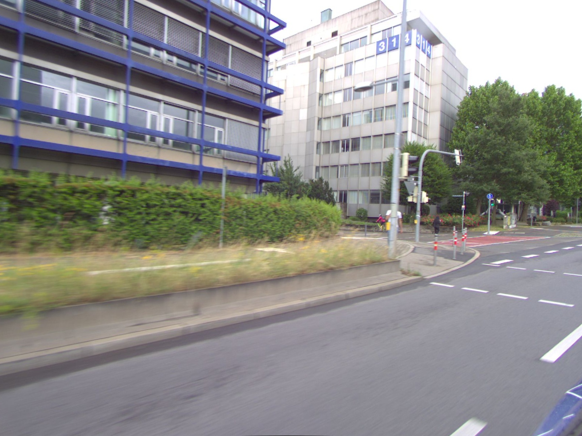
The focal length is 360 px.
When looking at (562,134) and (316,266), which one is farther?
(562,134)

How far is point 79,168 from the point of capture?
47.8ft

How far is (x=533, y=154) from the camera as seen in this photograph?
36.1 metres

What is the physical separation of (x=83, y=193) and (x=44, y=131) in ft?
18.5

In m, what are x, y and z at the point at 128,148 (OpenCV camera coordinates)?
(-7.15, -2.94, 15.80)

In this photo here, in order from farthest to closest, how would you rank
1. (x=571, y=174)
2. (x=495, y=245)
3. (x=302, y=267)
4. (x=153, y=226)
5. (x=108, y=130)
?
(x=571, y=174) > (x=495, y=245) > (x=108, y=130) > (x=153, y=226) > (x=302, y=267)

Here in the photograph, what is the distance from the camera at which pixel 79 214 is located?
1009 cm

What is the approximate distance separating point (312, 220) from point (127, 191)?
8.61 m

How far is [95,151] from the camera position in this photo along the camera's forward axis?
14121 mm

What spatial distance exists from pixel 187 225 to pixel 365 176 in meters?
36.5

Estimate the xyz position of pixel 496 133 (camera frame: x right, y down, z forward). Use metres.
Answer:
(20.07, -7.93, 35.34)

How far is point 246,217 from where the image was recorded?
539 inches

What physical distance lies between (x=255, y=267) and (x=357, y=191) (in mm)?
41612

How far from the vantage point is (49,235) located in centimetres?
968

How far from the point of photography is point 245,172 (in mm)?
19283

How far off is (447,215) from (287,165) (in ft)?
70.2

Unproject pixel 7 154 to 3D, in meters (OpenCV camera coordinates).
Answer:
(-10.18, -2.19, 12.84)

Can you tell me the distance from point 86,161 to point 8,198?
5642 millimetres

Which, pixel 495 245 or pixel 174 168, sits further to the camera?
pixel 495 245

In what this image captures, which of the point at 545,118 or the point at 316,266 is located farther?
the point at 545,118

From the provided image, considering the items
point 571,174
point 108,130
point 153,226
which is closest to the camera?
point 153,226

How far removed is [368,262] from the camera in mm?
7886

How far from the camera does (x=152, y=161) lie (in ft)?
51.6
